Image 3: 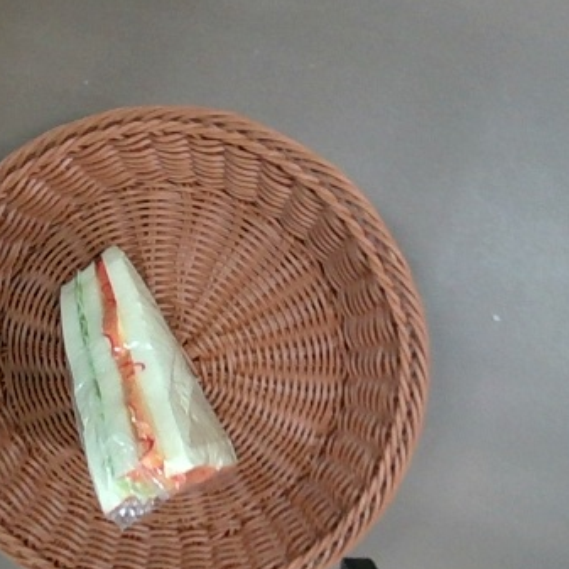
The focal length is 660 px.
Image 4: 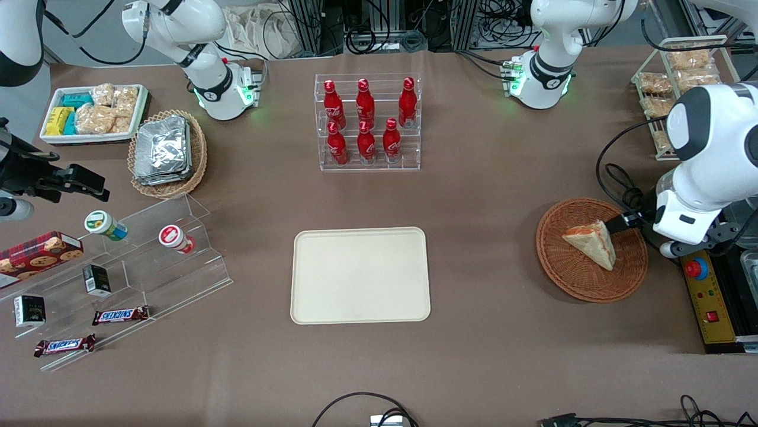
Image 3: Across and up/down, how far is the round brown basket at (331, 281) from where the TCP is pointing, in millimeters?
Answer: 91 mm right and 59 mm up
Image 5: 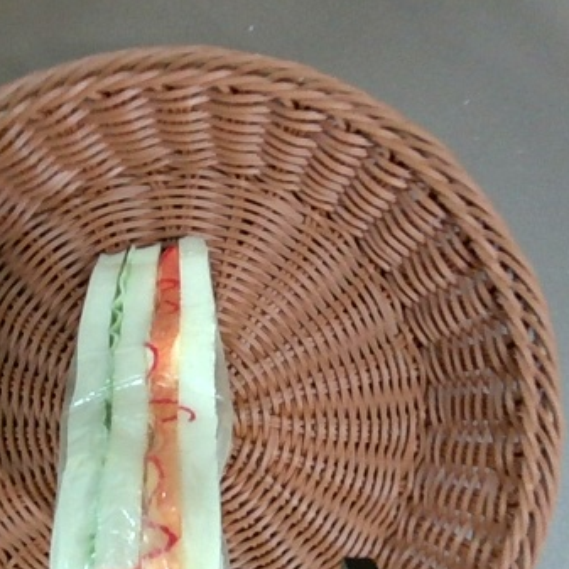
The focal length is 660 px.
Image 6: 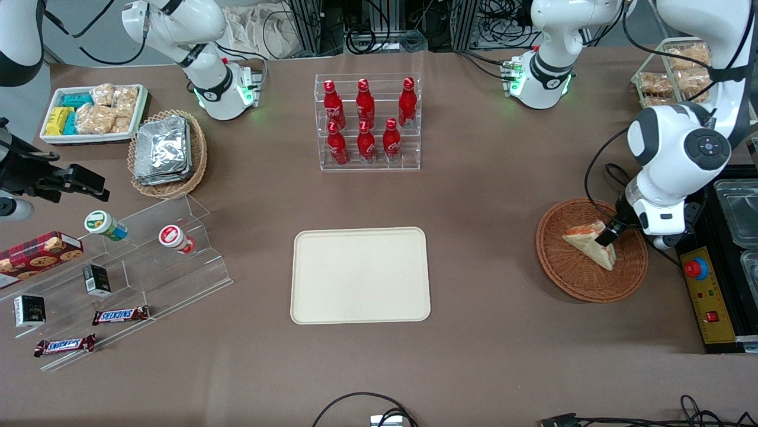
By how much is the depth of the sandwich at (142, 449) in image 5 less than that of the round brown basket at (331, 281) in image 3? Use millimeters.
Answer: 182 mm
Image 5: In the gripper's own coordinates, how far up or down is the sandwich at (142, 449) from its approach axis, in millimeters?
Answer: 16 mm up
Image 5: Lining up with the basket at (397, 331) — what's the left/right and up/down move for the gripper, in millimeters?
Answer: 101 mm right and 42 mm up
